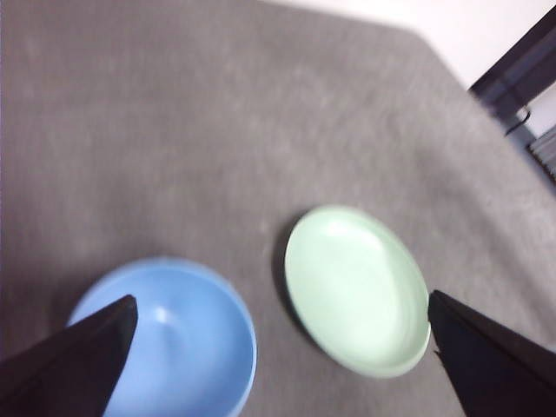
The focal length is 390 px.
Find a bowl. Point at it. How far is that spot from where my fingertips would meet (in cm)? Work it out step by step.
Where the fingertips would meet: pixel (287, 303), depth ~ 12.3 cm
Bowl: pixel (356, 284), depth ~ 47.1 cm
Forward = object depth - fingertip depth = 47.1 - 12.3 = 34.8 cm
Right of the fingertips ~ 8.5 cm
Down from the fingertips ~ 6.1 cm
Distance = sqrt(forward**2 + right**2 + down**2) = sqrt(34.8**2 + 8.5**2 + 6.1**2) = 36.3 cm
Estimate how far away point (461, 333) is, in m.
0.100
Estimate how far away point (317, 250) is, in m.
0.468
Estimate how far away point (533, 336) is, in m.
0.596
